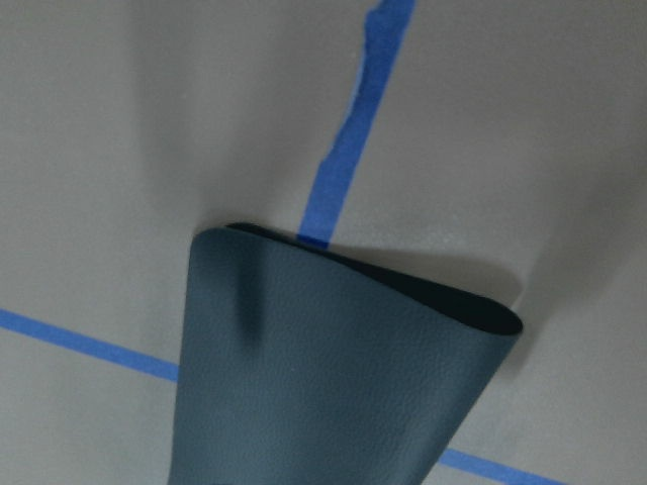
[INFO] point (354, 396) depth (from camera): 6in.
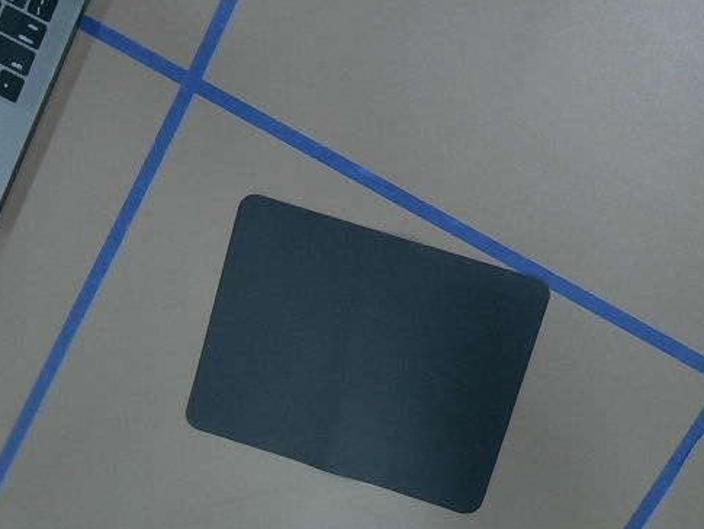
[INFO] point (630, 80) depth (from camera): 16in.
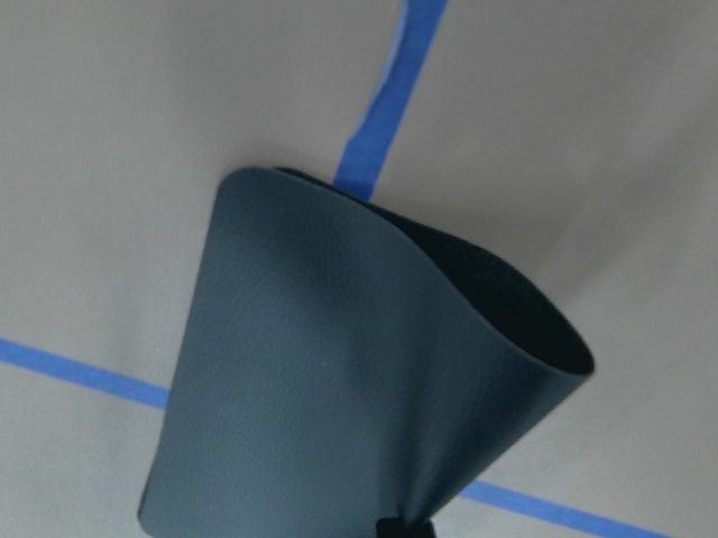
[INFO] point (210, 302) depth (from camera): 6in.
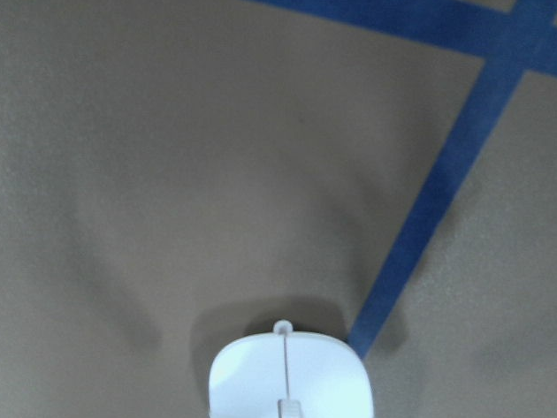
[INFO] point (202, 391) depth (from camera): 6in.
